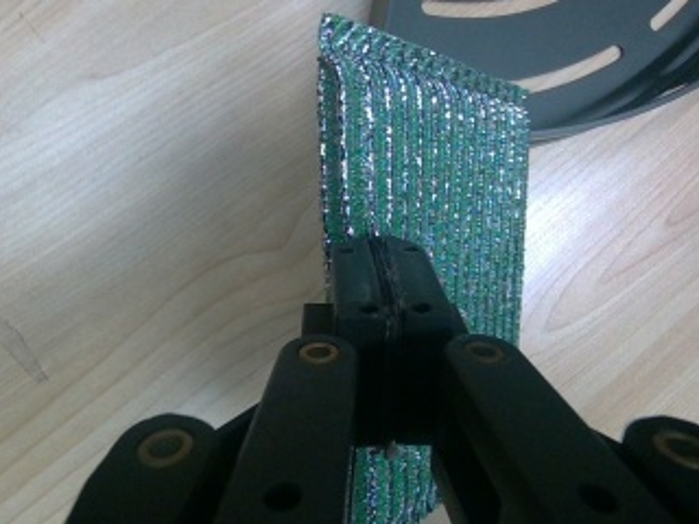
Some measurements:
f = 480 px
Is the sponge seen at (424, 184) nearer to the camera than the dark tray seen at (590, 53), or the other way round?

That's the sponge.

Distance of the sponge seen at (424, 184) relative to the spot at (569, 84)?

Straight line: 14.3 centimeters.

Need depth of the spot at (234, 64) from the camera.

21.4 centimeters from the camera.

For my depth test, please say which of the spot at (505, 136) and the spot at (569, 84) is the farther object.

The spot at (569, 84) lies farther out.

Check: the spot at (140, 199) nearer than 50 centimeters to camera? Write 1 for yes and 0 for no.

1

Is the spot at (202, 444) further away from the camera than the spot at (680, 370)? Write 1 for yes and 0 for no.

0

